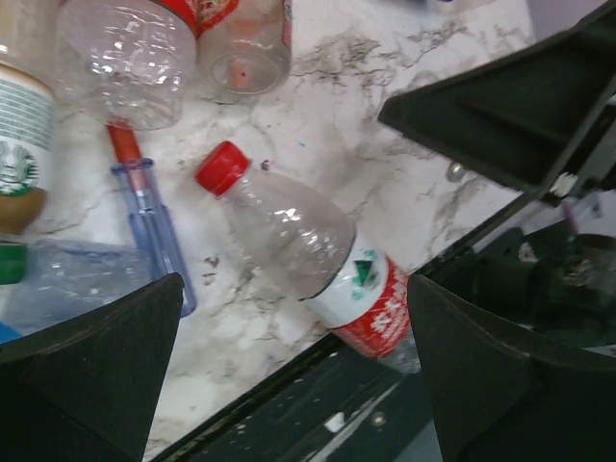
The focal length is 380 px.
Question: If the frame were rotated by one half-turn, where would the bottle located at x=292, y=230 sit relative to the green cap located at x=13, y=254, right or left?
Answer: left

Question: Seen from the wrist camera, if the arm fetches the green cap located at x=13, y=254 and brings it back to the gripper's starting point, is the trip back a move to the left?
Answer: no

